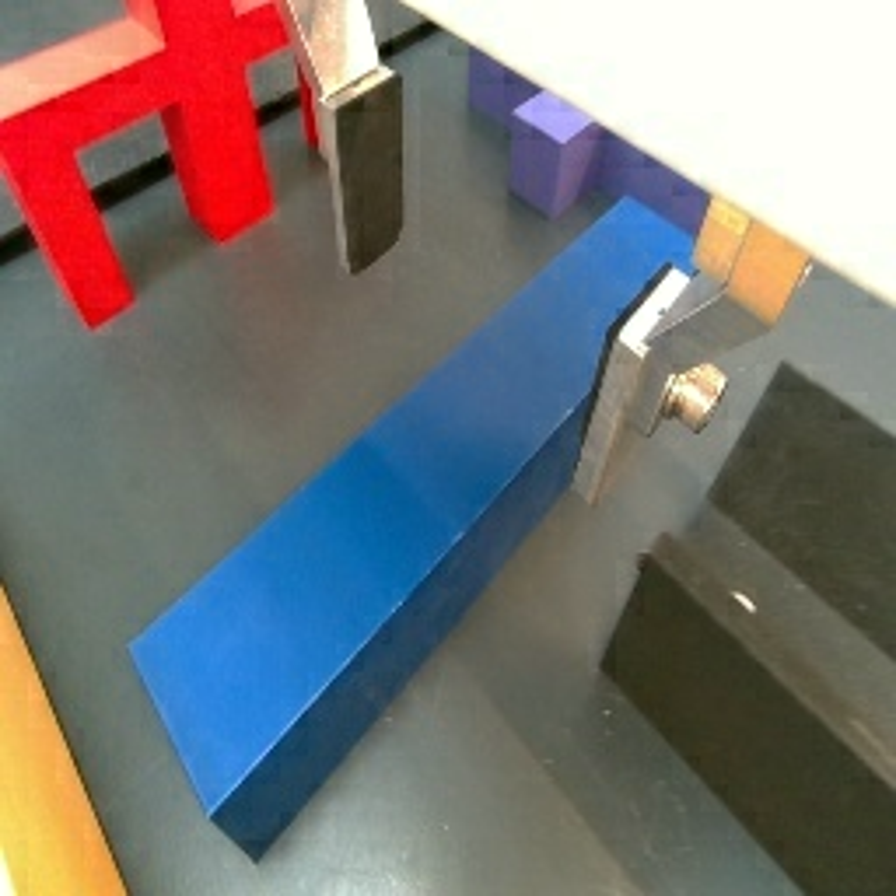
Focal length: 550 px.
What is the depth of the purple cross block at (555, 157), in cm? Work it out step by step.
True span ≈ 4.2 cm
Edge pixels: (512, 129), (587, 179)
Span in pixels = sqrt((587 - 512)^2 + (179 - 129)^2) = 90 px
Distance from the camera = focal length * true span / span in pixels = 550 * 4.2 / 90 = 25.7 cm
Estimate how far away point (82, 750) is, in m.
0.147
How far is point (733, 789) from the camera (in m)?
0.135
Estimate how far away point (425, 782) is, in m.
0.143
